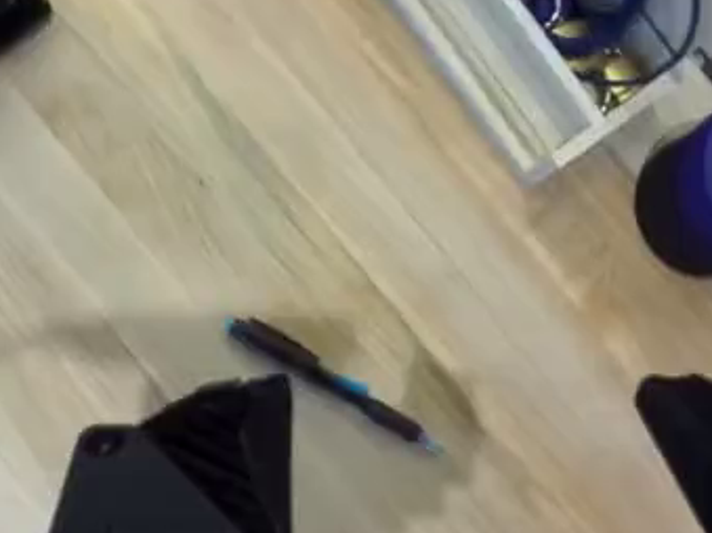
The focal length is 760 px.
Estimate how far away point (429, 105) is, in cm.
48.1
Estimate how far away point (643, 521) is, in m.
0.470
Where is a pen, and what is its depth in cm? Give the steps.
Location: (250, 332)
Edge pixels: (232, 320), (434, 441)
Apparent size = √((434 − 232)² + (441 − 320)²) = 235 px
Real size ≈ 13.8 cm
Distance from the camera = focal length × real size ÷ apparent size = 760 × 13.8 ÷ 235 = 44.6 cm
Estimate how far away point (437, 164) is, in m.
0.477
